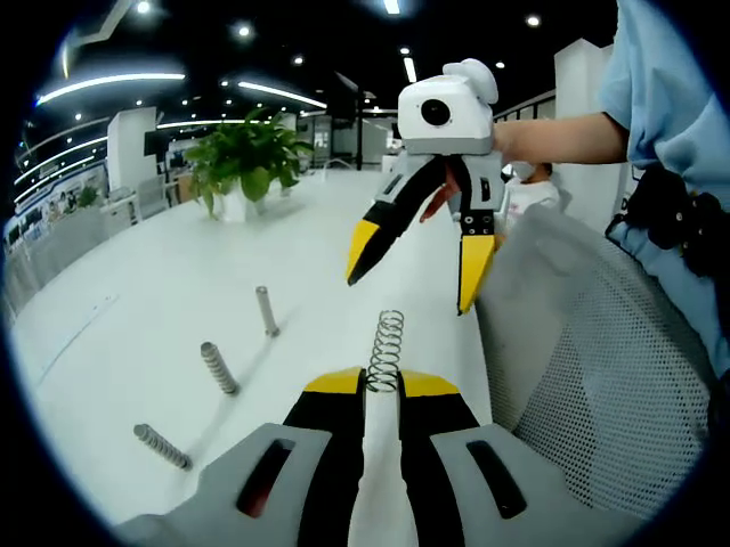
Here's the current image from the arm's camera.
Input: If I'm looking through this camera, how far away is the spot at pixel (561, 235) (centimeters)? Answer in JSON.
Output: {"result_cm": 21.8}
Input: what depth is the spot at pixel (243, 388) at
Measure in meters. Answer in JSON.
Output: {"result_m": 0.177}
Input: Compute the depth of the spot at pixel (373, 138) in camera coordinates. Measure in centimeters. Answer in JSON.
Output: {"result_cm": 535.7}
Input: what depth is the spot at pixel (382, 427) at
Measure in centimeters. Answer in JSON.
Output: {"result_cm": 16.0}
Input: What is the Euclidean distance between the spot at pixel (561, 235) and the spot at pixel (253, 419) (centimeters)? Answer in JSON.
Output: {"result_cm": 36.4}
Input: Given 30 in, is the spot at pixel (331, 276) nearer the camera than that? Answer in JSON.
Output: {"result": true}
